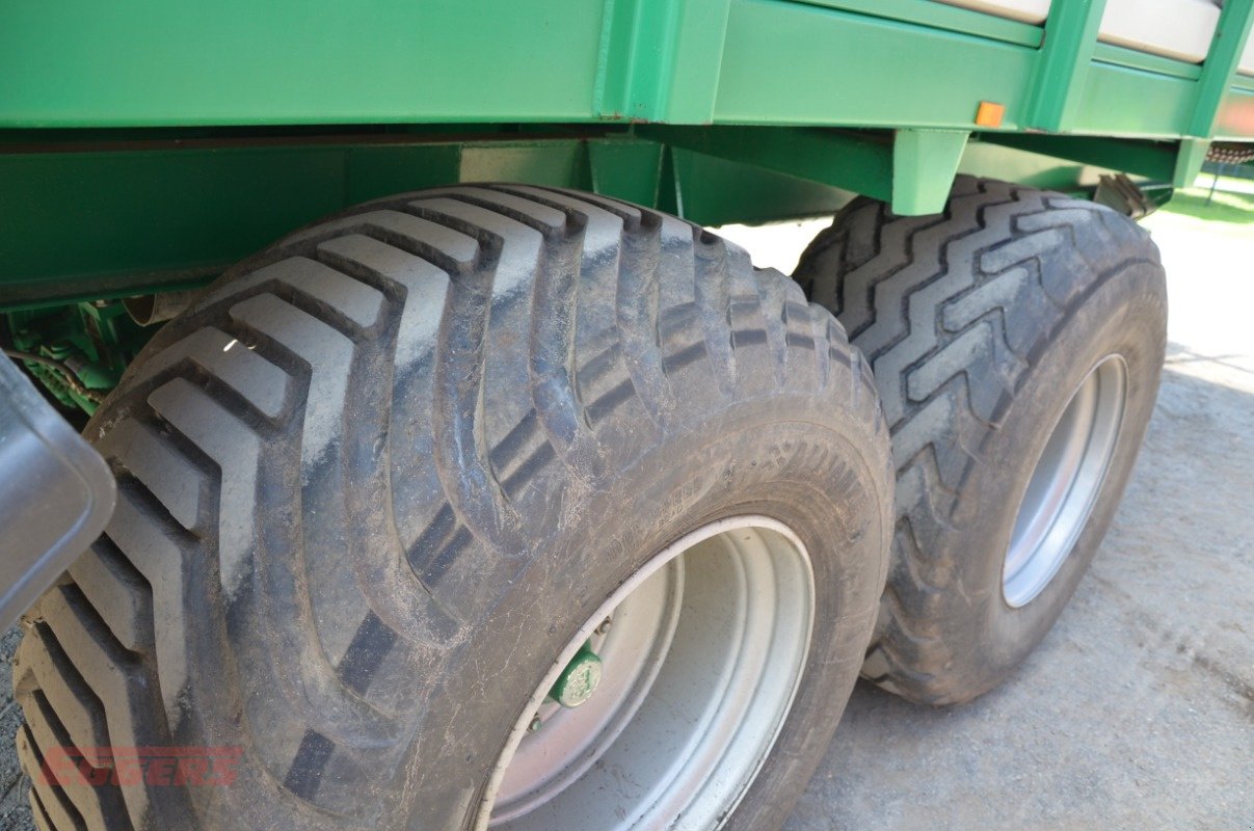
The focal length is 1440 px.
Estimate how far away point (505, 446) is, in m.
2.202
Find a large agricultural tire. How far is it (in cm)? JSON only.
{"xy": [994, 410], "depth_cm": 320.8}
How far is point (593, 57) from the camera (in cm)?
218.3
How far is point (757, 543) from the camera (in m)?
2.766
